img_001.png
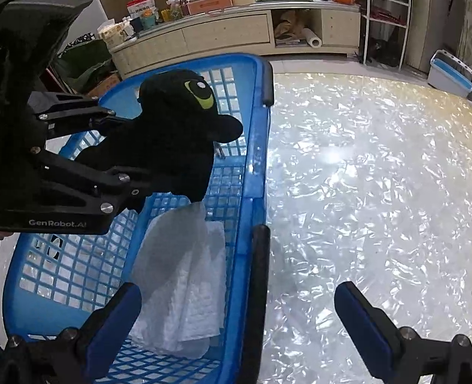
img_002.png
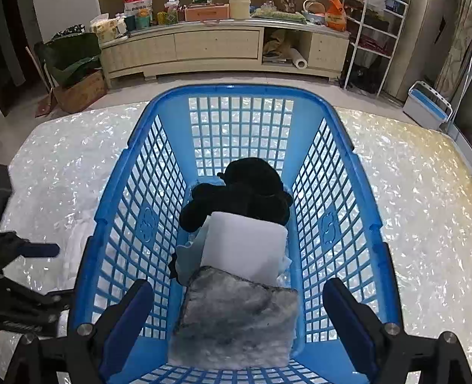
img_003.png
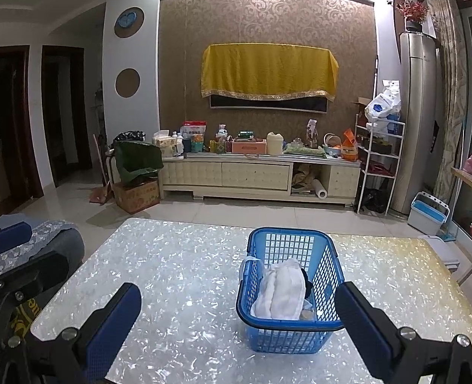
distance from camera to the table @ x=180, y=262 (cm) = 60.4
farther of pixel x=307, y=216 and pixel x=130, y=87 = pixel x=130, y=87
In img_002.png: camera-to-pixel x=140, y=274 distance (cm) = 16.5
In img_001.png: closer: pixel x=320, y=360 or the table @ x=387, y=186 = pixel x=320, y=360
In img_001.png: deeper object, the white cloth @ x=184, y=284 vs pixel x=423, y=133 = pixel x=423, y=133
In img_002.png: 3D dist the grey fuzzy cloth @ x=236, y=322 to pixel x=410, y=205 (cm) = 33.1
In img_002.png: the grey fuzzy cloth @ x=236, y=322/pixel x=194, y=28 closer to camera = grey fuzzy cloth @ x=236, y=322
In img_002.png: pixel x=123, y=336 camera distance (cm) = 6.9
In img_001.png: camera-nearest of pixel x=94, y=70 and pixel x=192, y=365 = pixel x=192, y=365
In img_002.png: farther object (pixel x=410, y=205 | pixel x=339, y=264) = pixel x=410, y=205
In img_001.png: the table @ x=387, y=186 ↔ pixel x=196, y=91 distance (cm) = 23.1
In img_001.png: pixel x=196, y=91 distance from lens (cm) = 14.1
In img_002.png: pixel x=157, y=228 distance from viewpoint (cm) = 20.3
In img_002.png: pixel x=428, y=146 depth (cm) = 40.0
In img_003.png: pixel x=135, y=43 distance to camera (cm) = 185.0
